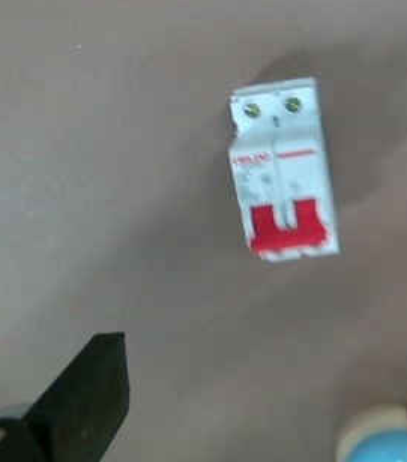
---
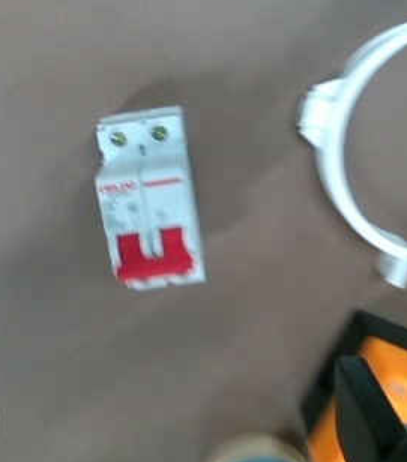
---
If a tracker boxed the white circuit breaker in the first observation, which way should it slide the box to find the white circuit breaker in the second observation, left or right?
left
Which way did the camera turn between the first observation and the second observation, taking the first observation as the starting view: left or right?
right
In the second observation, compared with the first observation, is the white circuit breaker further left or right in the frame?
left
